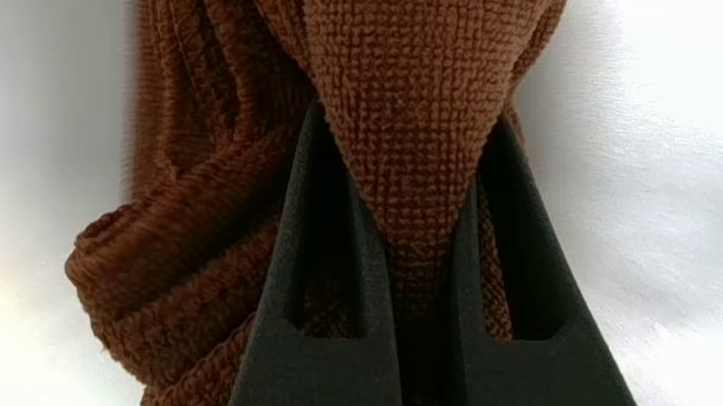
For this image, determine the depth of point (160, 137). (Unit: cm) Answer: 15.8 cm
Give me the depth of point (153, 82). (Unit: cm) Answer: 15.7 cm
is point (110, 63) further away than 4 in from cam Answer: yep
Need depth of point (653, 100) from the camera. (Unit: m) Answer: 0.163 m
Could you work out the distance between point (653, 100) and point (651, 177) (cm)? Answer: 1.7 cm
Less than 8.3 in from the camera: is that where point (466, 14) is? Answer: yep
